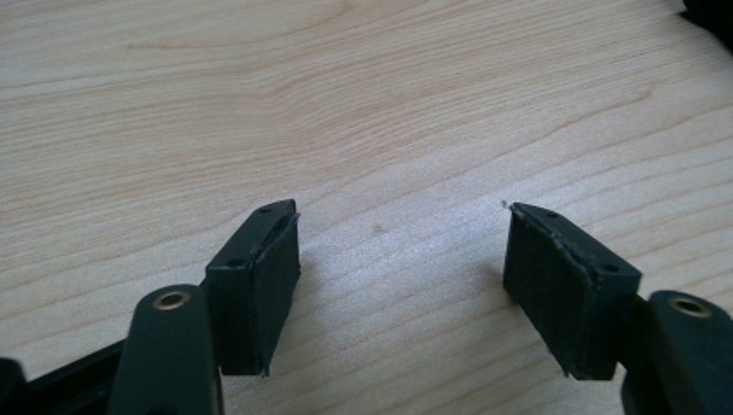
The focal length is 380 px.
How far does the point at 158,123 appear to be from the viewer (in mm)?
136

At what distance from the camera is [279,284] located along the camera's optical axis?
0.078m

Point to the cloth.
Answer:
(713,16)

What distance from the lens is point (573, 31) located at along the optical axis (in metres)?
0.164

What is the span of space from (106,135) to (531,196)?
149 mm

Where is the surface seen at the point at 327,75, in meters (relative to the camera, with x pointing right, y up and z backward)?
(-0.016, 0.053, -0.149)

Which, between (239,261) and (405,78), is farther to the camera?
(405,78)

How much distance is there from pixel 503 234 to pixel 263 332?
3.03 inches

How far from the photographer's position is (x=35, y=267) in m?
0.108

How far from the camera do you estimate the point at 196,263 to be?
4.30 inches

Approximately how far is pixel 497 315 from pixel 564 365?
0.105ft

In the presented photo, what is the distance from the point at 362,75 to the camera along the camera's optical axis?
15.0cm

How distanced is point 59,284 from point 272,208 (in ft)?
0.232

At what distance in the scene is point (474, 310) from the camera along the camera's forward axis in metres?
0.103

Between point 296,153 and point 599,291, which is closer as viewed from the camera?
point 599,291

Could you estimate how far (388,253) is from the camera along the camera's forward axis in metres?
0.111

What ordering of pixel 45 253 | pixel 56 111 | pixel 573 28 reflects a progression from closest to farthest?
1. pixel 45 253
2. pixel 56 111
3. pixel 573 28

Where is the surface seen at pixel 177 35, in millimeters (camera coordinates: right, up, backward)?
(-82, 75, -162)
